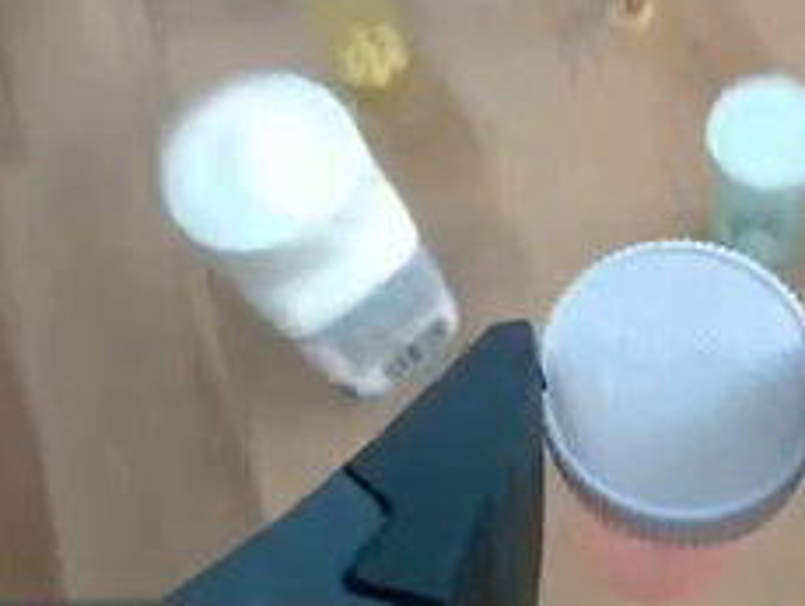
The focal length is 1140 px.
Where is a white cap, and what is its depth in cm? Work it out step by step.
Pixel: (680, 334)
Opposite edges: (684, 243), (684, 541)
Size in the image = 541 - 243 = 298 px
Real size ~ 2.7 cm
Distance from the camera = focal length * real size / size in the image = 1140 * 2.7 / 298 = 10.3 cm
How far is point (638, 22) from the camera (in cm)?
32.8
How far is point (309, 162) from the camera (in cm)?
22.1
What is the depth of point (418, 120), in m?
0.326
